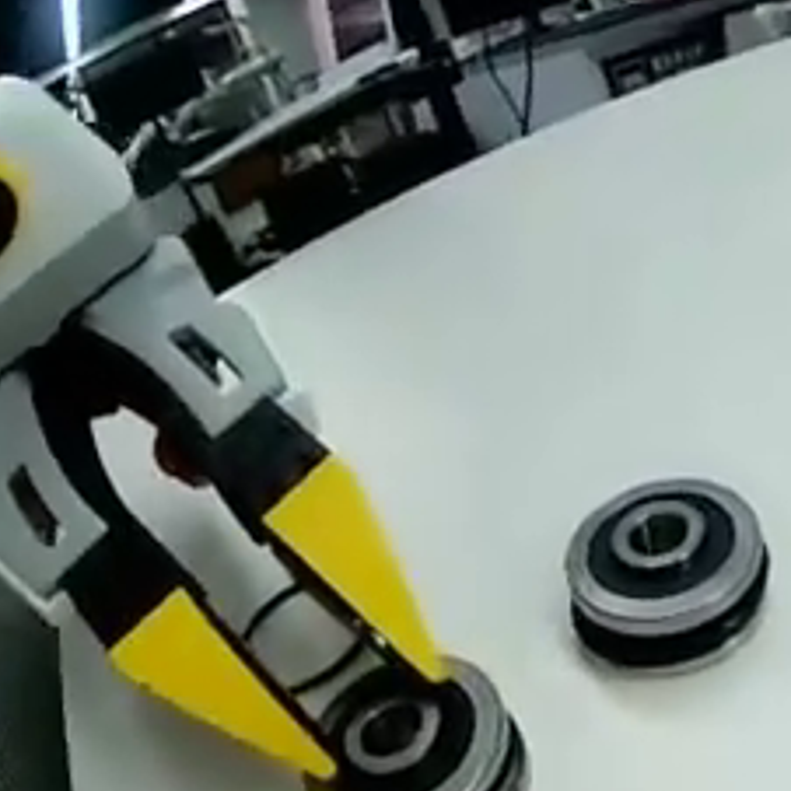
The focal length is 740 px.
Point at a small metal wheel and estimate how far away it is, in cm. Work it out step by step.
Position in the image: (673, 561)
Edge pixels: (568, 575), (768, 575)
Size in pixels = 768 - 568 = 200 px
Physical size ≈ 4.1 cm
Distance from the camera = focal length * physical size / size in pixels = 740 * 4.1 / 200 = 15.2 cm
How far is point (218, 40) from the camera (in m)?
3.941
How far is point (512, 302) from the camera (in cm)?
33.3
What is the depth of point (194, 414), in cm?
15.6
